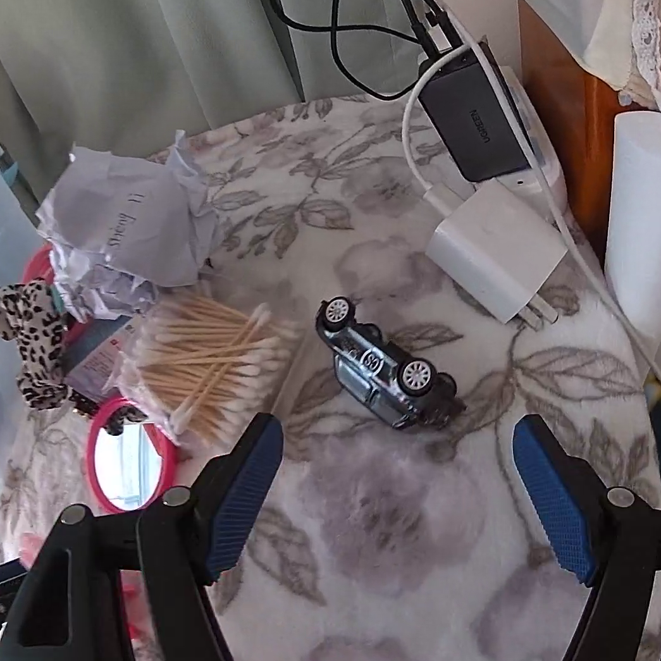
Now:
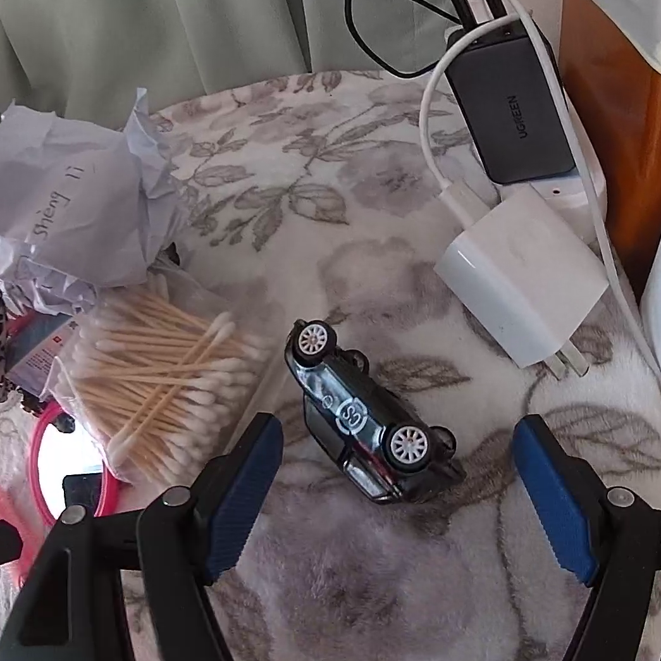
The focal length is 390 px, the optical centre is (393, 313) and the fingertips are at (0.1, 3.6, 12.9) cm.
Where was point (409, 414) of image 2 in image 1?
[416, 357]
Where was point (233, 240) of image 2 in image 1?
[257, 251]
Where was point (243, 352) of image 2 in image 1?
[280, 333]
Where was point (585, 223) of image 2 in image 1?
[543, 204]
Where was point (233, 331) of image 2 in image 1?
[271, 317]
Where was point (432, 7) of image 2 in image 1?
[405, 37]
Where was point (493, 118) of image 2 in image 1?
[461, 130]
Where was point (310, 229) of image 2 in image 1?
[322, 236]
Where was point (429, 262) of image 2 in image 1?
[421, 250]
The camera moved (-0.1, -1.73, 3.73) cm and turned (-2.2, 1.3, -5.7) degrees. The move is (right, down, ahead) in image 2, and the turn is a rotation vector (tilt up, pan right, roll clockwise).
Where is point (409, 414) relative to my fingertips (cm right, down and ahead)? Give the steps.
Same point in image 1: (416, 357)
Lens distortion: small
With the camera's turn undone = (416, 357) rotated by (2.2, -1.3, 5.7) degrees = (403, 343)
Shift in y = 343 - 414 = -71 px
Pixels from centre = 343 - 313 = 30 px
Depth = (focal length × move down - pixels from centre × move ahead) / shift = (390 × (-1.73) - 30 × 3.73) / (-71) = (-674.7 - 111.9) / (-71) = -786.6 / (-71) = 11.1 cm
Right of the camera = (x - centre x) × depth / focal length = (409 - 393) × 11.1 / 390 = 0.5 cm
Down from the camera = (y - centre y) × depth / focal length = (414 - 313) × 11.1 / 390 = 2.9 cm
Offset = (right, down, depth) - fingertips = (0.5, 2.9, 11.1) - (0.1, 3.6, 12.9) = (0.4, -0.7, -1.8) cm
Would the fingertips close on that exact spot? maybe
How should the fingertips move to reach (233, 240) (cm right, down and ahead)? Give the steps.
Same point in image 1: (257, 251)
Lens distortion: too large to triangulate
Depth ≈ 19.8 cm
Right of the camera ≈ -8.8 cm
Down from the camera ≈ -4.0 cm
Offset = (right, down, depth) - fingertips = (-8.8, -4.0, 19.8) - (0.1, 3.6, 12.9) = (-8.9, -7.6, 6.9) cm
Would the fingertips close on that exact spot? no
